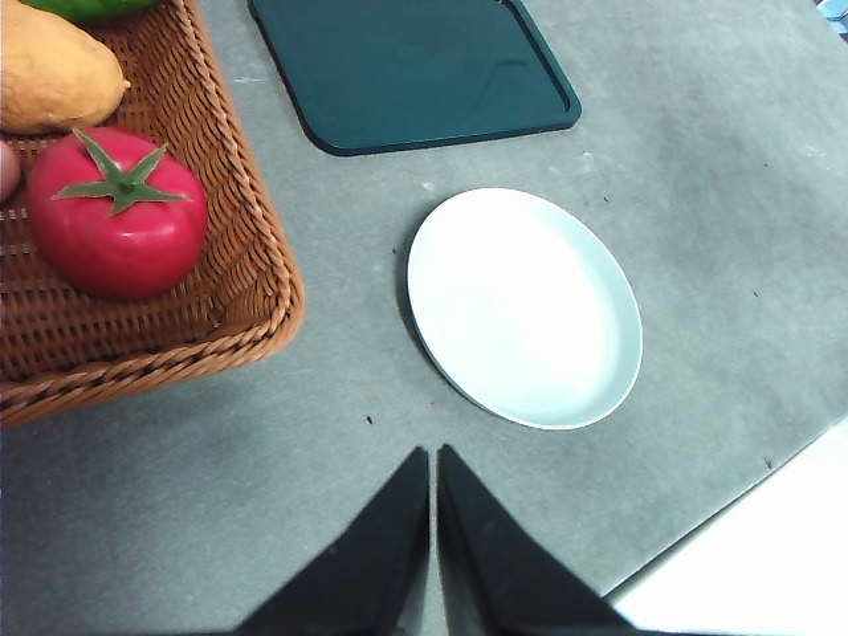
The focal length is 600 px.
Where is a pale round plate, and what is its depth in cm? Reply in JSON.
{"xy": [522, 308], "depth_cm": 43.8}
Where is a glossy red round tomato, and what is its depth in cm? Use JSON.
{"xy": [118, 213], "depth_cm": 27.0}
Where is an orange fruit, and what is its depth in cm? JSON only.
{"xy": [53, 74], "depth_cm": 30.5}
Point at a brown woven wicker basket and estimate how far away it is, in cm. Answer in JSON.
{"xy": [251, 286], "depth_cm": 32.2}
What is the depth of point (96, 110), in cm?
32.8
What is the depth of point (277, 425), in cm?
33.8
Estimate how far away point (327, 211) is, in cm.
41.2
